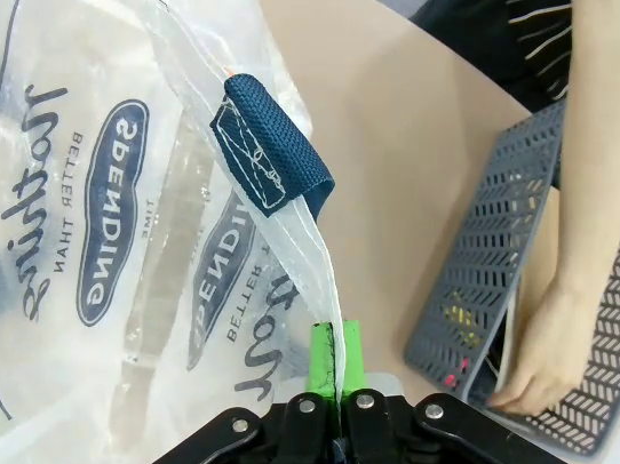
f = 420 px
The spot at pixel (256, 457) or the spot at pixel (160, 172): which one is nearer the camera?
the spot at pixel (256, 457)
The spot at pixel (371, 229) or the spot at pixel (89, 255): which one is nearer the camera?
the spot at pixel (89, 255)
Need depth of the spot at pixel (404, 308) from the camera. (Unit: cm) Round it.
38 centimetres
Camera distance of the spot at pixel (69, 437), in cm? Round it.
30 centimetres
